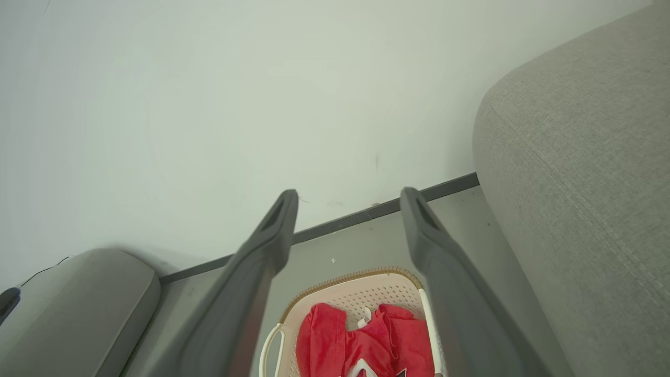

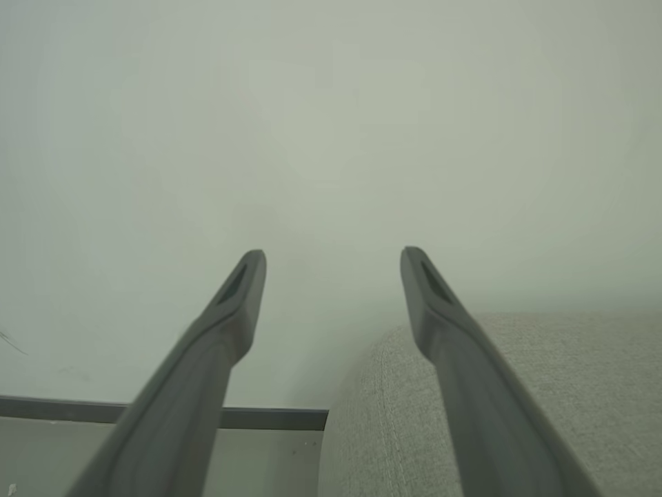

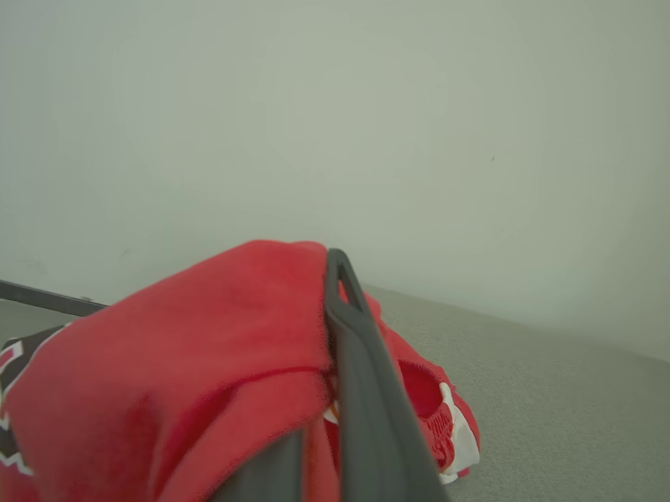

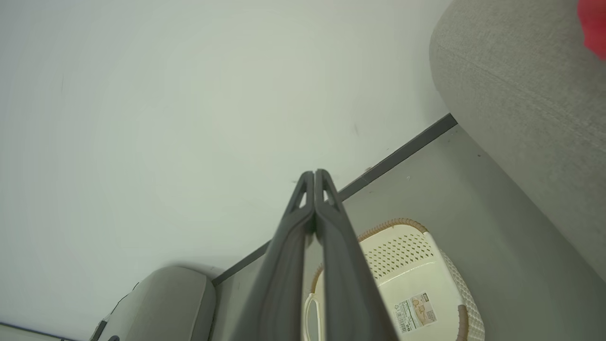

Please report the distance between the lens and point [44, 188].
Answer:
about 76.6 cm
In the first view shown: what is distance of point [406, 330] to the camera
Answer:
about 45.1 cm
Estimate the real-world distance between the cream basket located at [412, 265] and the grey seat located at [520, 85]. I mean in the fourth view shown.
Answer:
about 41.5 cm
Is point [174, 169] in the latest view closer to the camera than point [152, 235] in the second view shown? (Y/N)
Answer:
N
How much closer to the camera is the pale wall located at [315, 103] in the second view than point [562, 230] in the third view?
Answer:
35.3 cm
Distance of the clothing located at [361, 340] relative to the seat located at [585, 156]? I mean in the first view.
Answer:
about 42.6 cm
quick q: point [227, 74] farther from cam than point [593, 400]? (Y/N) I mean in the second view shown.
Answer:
Y
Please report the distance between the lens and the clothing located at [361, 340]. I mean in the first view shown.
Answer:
about 46.5 cm
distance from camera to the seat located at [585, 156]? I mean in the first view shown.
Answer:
about 21.4 cm
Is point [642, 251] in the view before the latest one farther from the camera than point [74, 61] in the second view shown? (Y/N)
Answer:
Y
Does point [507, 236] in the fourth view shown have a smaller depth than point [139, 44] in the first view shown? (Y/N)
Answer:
Y
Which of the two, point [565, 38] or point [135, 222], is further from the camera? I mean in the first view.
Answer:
point [135, 222]
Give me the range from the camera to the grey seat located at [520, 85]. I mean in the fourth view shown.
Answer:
about 19.4 cm
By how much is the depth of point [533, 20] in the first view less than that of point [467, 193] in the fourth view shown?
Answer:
9.0 cm
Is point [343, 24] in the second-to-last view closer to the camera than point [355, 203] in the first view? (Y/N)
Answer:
Y
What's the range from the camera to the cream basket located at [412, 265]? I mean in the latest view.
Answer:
about 49.9 cm
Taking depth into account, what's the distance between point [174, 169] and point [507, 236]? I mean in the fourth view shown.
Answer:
about 83.7 cm
